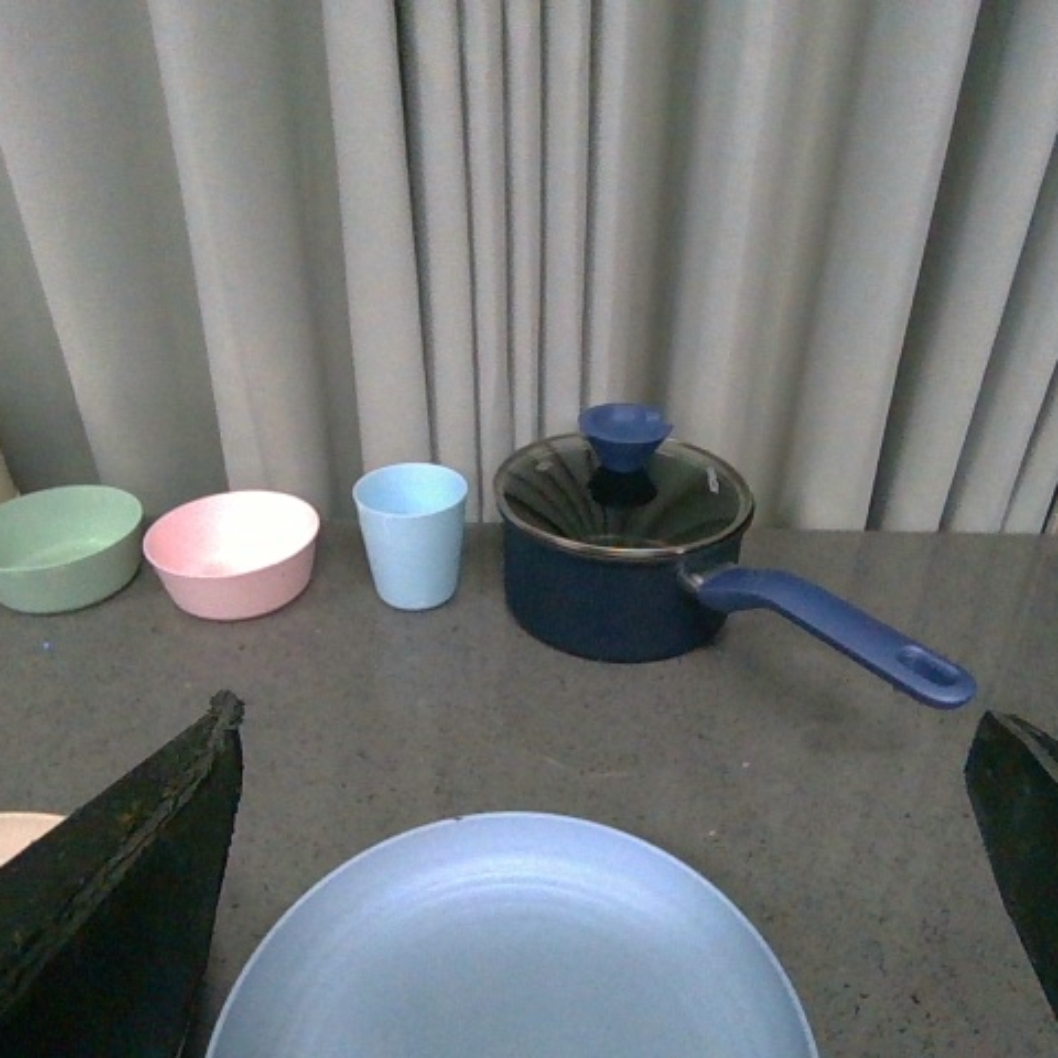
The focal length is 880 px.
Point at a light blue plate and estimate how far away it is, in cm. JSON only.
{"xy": [514, 937], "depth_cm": 37.9}
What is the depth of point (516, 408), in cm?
65.4
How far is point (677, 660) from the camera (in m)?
0.555
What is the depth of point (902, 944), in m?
0.384
